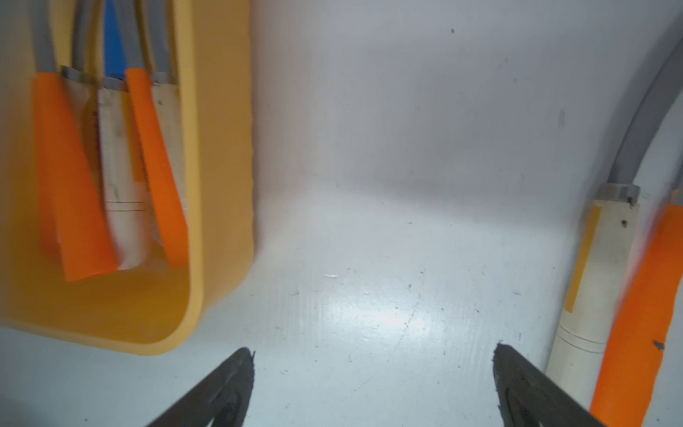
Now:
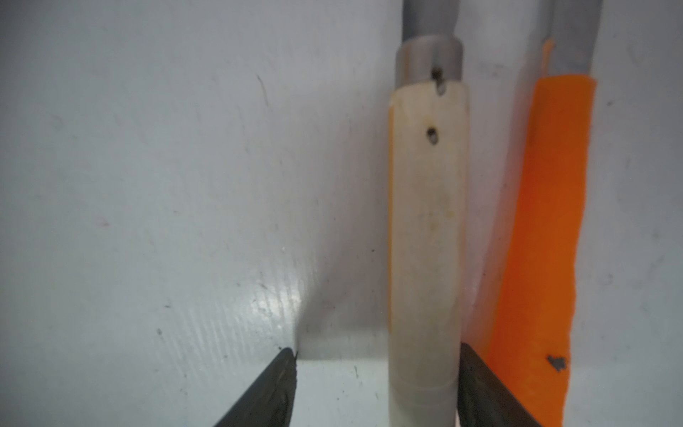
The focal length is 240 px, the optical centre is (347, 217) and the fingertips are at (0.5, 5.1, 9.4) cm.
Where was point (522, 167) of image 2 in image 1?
[652, 243]
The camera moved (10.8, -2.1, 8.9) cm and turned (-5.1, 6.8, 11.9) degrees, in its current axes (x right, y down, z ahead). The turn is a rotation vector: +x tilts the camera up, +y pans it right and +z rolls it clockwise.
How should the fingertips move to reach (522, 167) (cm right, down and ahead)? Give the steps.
Same point in image 1: (652, 243)
Lens distortion: small
With the camera's turn undone = (652, 243) rotated by (5.1, -6.8, -11.9) degrees = (585, 167)
Shift in x = 585 - 522 = 63 px
Pixels from centre = 585 - 347 = 238 px
Depth = (focal length · move right - pixels from centre · move ahead) / shift = (240 · 10.8 - 238 · 8.9) / 63 = (2592 - 2118.2) / 63 = 473.8 / 63 = 7.5 cm
Right of the camera = (x - centre x) · depth / focal length = (522 - 347) · 7.5 / 240 = 5.5 cm
Down from the camera = (y - centre y) · depth / focal length = (167 - 217) · 7.5 / 240 = -1.6 cm
From the fingertips = (right, down, depth) - fingertips = (5.5, -1.6, 7.5) - (0.5, 5.1, 9.4) = (5.0, -6.7, -1.9) cm
Between the fingers? no
